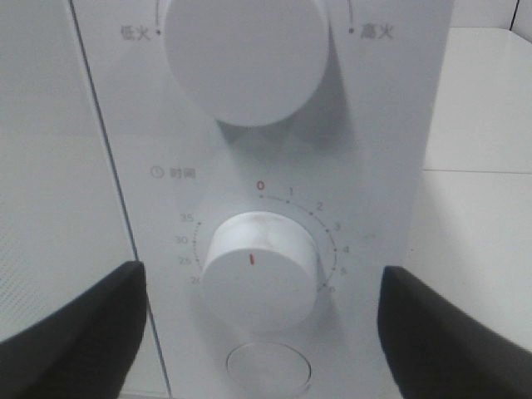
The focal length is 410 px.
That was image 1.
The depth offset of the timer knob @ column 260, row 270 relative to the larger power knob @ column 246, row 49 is 3.4 cm.
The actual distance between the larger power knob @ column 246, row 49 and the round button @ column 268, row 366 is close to 13.1 cm.
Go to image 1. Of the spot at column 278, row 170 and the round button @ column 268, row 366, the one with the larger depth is the round button @ column 268, row 366.
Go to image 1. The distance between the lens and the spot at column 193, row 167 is 12.1 cm.
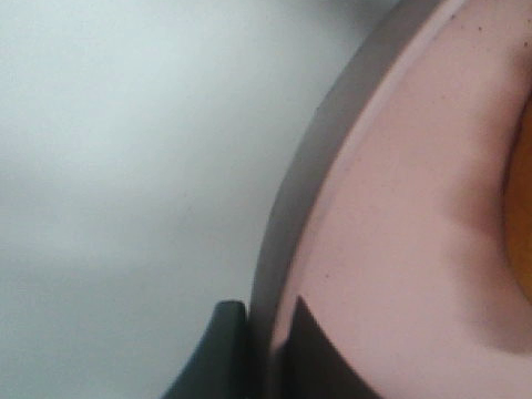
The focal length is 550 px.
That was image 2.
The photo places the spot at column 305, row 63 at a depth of 22.1 cm.
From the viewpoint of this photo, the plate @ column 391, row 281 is 13.8 cm away.
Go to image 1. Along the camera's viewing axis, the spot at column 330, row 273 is 14.0 cm out.
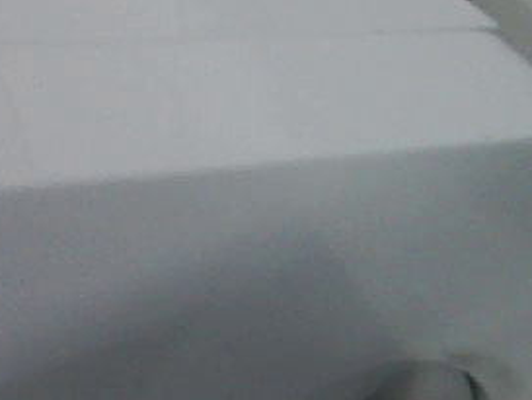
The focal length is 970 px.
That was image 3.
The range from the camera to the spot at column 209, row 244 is 9.2 cm.
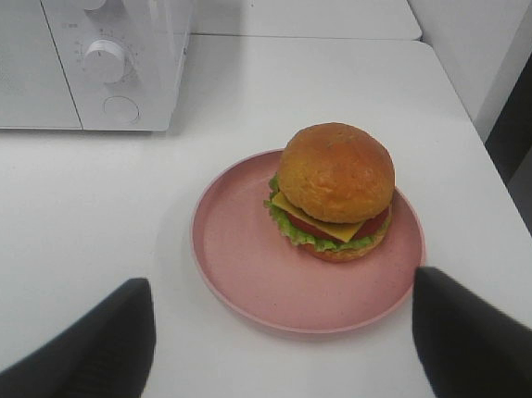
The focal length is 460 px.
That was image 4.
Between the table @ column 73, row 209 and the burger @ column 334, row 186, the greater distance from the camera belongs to the table.
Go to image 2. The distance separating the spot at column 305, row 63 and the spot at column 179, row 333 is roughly 11.9 cm.
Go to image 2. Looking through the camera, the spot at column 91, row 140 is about 19.0 cm away.
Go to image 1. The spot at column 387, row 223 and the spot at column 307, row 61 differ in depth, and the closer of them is the spot at column 307, row 61.
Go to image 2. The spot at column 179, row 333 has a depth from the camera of 22.3 cm.
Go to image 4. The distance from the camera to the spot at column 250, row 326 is 37.1 cm.
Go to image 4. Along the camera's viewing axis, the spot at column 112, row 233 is 42.7 cm out.
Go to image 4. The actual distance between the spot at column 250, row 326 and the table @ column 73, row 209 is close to 20.5 cm.
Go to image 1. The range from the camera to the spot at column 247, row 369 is 17.2 cm.
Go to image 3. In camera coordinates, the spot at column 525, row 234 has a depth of 10.9 cm.
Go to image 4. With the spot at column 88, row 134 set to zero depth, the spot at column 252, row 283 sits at -12.5 cm.
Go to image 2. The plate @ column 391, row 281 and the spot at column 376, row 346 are 1.7 cm apart.
